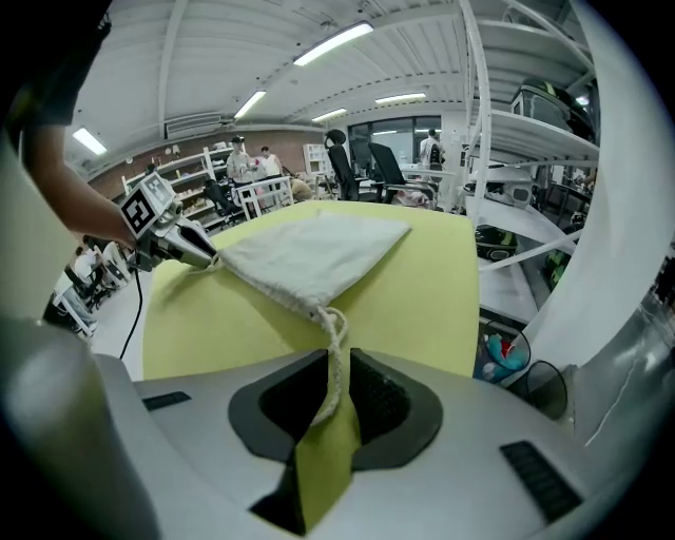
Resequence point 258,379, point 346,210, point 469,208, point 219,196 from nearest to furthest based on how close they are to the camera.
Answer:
1. point 258,379
2. point 346,210
3. point 469,208
4. point 219,196

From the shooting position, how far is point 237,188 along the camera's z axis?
2218 millimetres

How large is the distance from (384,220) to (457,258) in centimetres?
16.8

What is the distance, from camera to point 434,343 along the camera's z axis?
111mm

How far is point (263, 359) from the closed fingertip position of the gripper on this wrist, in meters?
0.061

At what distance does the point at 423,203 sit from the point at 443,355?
1.329 meters

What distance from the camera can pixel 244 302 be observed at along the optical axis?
17.4 centimetres

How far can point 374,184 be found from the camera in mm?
1365

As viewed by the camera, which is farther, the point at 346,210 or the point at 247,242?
the point at 346,210

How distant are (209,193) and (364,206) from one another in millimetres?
3614

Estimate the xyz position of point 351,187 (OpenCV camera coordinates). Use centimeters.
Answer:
(11.3, -82.3, 144.1)

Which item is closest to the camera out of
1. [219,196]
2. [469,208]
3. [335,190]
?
[469,208]

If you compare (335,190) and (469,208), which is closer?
(469,208)

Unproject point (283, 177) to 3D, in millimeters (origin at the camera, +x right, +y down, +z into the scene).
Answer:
(-946, -1566, 2346)

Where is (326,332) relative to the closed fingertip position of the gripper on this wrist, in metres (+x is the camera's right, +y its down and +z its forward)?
(-0.006, 0.004, 0.036)

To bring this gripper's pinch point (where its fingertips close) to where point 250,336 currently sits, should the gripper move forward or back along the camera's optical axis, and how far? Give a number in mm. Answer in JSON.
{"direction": "forward", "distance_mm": 28}

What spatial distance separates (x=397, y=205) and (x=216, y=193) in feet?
11.053

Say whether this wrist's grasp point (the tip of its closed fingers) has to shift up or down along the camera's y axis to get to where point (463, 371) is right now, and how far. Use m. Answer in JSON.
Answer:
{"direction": "down", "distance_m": 0.023}

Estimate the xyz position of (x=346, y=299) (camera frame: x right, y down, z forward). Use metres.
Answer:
(0.007, 0.028, 0.162)

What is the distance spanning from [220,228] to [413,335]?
167.20 inches

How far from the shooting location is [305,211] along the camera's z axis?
500mm

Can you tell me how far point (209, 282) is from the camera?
216 mm

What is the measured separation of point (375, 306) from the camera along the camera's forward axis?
154 mm

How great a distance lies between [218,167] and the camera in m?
2.886

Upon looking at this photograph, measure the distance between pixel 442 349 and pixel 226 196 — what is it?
3943mm

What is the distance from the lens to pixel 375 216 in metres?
0.383

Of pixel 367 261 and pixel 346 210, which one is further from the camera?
pixel 346 210
